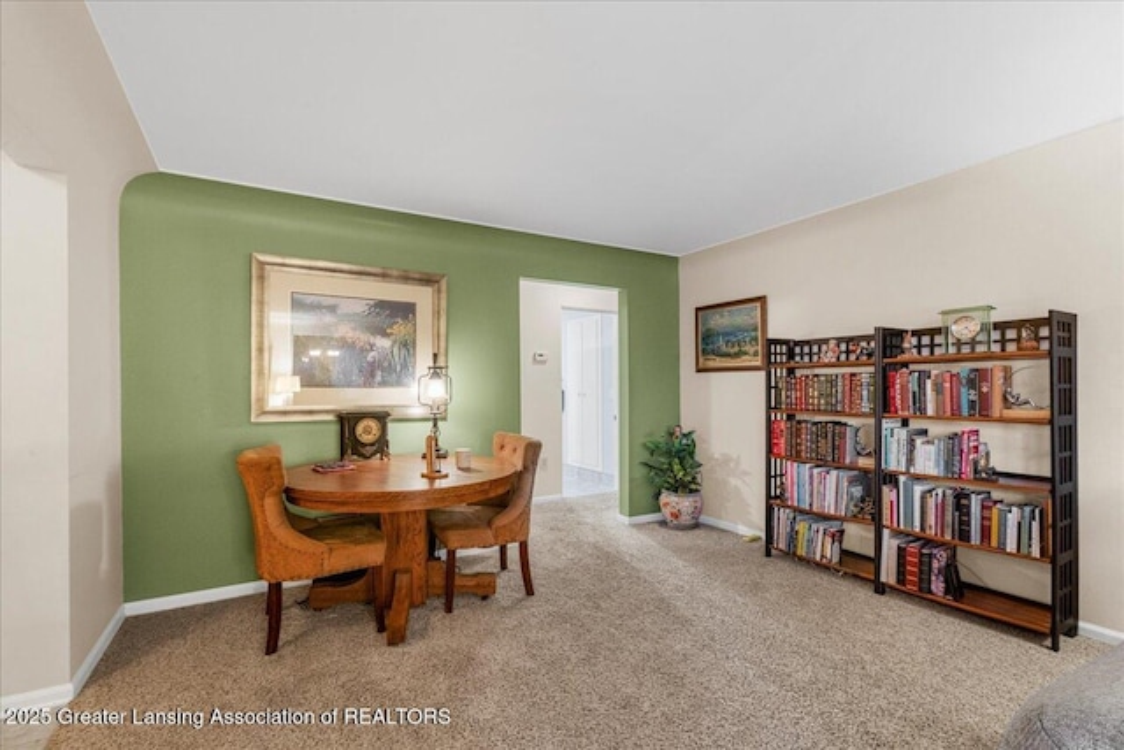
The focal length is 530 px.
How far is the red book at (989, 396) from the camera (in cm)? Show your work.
Edge pixels: (991, 367), (991, 418)
True size ≈ 27.1 cm
Size in pixels = 418 − 367 = 51 px
Distance from the camera = focal length × true size / size in pixels = 530 × 27.1 / 51 = 281.6 cm
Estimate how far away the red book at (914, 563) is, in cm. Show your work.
Edge pixels: (915, 541), (912, 590)
True size ≈ 28.4 cm
Size in pixels = √((915 − 912)² + (590 − 541)²) = 49 px
Distance from the camera = focal length × true size / size in pixels = 530 × 28.4 / 49 = 307.2 cm
